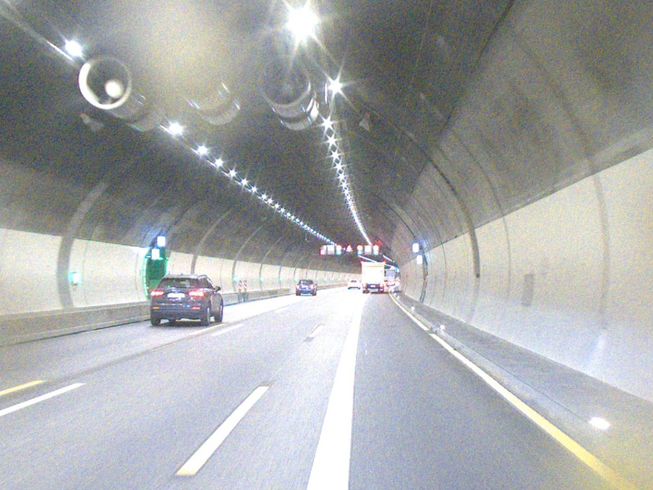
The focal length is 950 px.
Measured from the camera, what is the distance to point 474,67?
18.0 metres

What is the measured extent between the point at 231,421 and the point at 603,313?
22.1 feet

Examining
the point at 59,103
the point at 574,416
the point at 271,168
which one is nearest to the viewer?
the point at 574,416

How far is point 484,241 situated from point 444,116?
21.2 ft

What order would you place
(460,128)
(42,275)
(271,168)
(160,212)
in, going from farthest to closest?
(271,168) → (160,212) → (42,275) → (460,128)

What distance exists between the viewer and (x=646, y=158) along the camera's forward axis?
12.1 metres

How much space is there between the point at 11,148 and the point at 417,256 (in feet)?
107

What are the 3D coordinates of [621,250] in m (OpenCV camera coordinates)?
(4.36, 0.07, 13.85)

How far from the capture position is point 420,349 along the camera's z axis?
2113 cm

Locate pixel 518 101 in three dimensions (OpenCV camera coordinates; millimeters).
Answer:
(3427, -2448, 16894)

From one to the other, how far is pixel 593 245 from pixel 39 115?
65.7ft

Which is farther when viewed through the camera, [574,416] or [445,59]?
[445,59]

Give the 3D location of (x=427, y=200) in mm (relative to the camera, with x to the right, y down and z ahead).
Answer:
(4312, -1813, 40373)

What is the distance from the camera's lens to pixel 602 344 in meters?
14.1

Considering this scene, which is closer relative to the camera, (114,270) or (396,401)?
(396,401)

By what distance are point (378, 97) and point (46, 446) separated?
20.4 meters

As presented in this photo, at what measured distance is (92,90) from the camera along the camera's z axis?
1112 inches

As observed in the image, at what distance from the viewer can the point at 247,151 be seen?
51.4 m

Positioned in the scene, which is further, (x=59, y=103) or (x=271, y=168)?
(x=271, y=168)

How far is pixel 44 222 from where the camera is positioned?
37.8 meters

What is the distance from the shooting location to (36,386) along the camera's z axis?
1458cm

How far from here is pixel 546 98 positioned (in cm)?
1544

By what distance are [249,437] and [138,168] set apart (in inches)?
1383
